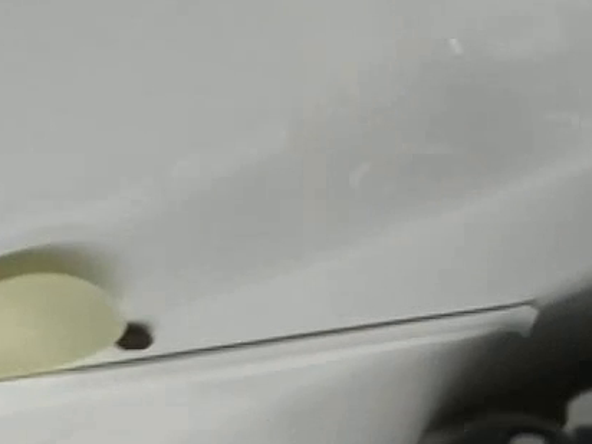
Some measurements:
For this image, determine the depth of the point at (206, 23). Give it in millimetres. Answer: 238 mm
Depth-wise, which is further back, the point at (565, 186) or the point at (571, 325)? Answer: the point at (571, 325)
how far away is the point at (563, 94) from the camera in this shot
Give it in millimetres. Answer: 284 mm
